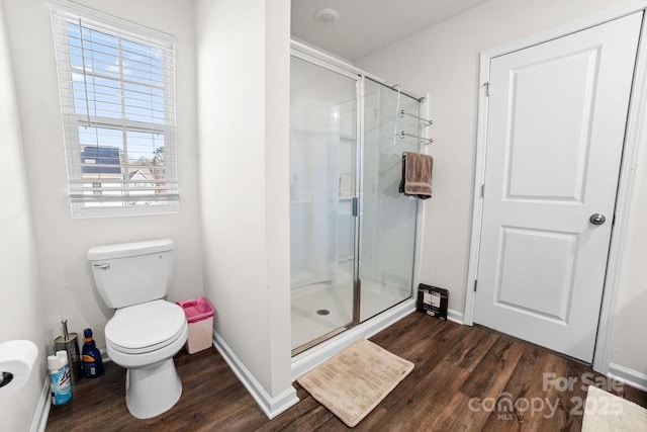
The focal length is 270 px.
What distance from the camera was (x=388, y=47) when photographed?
262 cm

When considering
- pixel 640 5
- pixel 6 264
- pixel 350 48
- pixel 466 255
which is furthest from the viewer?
pixel 350 48

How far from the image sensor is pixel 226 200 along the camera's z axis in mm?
1641

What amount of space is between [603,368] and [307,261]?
2.05 m

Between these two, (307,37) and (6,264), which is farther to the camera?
(307,37)

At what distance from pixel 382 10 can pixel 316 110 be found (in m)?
0.97

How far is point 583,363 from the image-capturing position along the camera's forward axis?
5.82ft

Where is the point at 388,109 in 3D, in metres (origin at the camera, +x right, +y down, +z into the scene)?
(0.55, -0.89, 2.26)

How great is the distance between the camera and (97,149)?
1673 mm

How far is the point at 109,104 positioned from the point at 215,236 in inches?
40.9

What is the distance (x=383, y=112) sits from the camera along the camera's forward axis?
2.22 metres

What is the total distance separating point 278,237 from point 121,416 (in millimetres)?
1220

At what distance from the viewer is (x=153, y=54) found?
180cm

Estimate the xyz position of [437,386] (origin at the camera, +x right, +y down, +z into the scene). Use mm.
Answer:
(669, 1005, 1586)

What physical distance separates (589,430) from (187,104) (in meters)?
2.99

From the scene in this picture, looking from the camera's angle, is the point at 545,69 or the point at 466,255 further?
the point at 466,255

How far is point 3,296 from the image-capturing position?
3.44 ft

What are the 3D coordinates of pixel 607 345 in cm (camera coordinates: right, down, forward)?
(175, 80, 167)

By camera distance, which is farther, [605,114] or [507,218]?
[507,218]

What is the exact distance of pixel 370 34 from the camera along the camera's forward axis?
2451 millimetres

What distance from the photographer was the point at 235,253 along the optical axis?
1.61 metres

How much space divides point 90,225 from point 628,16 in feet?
11.1

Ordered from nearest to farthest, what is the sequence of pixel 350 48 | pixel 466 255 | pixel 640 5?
pixel 640 5 < pixel 466 255 < pixel 350 48
